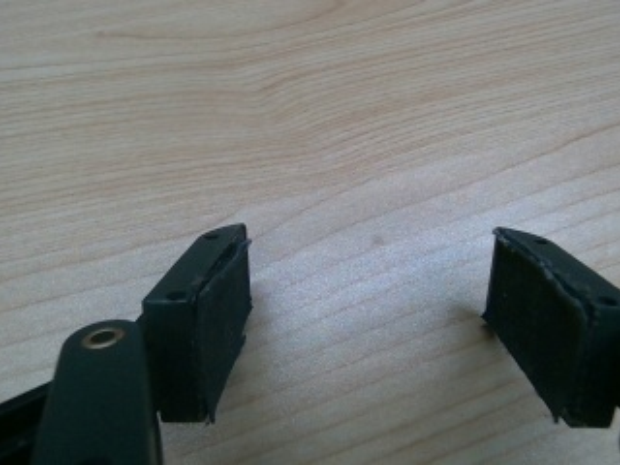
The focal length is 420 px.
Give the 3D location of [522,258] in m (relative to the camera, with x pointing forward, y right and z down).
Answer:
(0.079, 0.041, 0.005)

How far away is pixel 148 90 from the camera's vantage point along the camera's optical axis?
0.487 feet

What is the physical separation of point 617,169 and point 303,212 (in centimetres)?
10.2

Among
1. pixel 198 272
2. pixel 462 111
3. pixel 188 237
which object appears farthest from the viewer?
pixel 462 111

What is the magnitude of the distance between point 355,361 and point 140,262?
0.204 feet

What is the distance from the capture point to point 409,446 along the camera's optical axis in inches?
3.57

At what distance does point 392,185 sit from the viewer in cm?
12.7

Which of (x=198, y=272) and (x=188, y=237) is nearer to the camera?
(x=198, y=272)

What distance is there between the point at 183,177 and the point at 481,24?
0.443 feet

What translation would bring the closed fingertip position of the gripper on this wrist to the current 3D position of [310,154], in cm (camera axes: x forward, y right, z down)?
(2.0, -1.5, -3.2)

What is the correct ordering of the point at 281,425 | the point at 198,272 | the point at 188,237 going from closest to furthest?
1. the point at 198,272
2. the point at 281,425
3. the point at 188,237

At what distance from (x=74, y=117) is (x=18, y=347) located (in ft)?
0.25

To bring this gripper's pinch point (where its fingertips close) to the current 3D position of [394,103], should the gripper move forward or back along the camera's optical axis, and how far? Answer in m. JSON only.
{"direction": "forward", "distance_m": 0.032}

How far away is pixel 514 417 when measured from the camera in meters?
0.09

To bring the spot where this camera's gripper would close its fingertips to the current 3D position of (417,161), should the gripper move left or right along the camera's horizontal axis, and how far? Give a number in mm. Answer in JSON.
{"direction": "right", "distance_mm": 19}

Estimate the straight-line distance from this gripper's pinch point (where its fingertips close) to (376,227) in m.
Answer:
0.01

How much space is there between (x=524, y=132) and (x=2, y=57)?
0.19m

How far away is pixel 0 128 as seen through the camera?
0.14 m

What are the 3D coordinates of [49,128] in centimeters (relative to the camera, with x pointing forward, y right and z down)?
(13.9, -8.4, -3.4)

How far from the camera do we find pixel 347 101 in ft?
0.48

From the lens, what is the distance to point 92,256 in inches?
4.54

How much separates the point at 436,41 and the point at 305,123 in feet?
0.22

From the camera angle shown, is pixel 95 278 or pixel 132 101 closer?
pixel 95 278

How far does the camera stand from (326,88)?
0.489 ft

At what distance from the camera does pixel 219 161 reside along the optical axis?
132mm

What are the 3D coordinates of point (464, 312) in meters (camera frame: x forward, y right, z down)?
(0.106, 0.040, 0.021)
